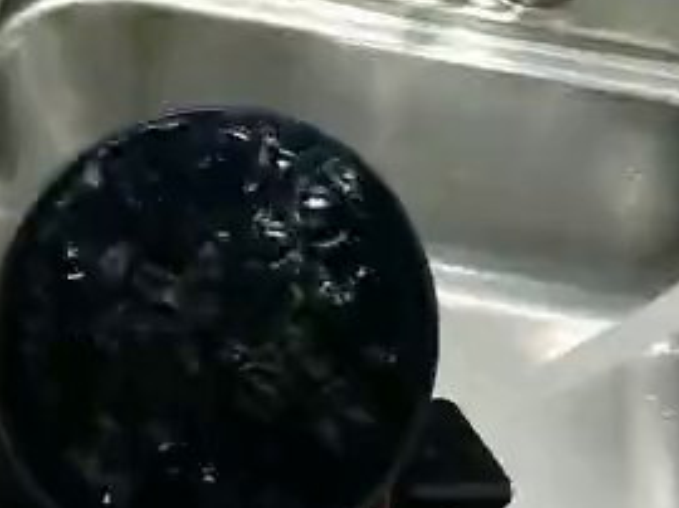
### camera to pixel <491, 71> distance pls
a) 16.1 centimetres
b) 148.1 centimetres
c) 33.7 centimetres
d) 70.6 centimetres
c

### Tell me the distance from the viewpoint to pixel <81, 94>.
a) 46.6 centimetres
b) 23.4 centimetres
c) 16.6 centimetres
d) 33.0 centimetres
d

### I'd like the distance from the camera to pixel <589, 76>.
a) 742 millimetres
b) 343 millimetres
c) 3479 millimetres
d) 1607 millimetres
b

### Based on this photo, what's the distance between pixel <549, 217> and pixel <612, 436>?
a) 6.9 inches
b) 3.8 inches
a

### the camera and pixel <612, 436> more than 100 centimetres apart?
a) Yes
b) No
b

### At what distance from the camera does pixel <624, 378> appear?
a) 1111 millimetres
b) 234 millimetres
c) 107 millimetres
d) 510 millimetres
d

